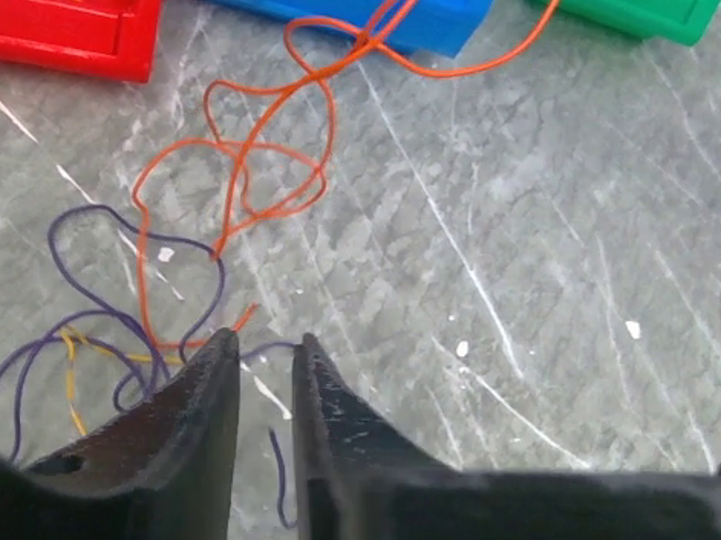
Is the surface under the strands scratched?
Yes, the gray surface has many white scratches.

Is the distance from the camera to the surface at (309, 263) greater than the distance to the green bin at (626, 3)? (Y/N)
N

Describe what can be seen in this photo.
Several loose, tangled strands in orange, purple and yellow lie on a worn gray surface with white scratches and specks. Parts of red, blue and green plastic containers show along the top edge. The dark jaws of a gripper reach in from the bottom.

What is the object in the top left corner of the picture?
A red plastic bin

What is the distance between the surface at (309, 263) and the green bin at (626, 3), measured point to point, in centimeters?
Approximately 28.2cm

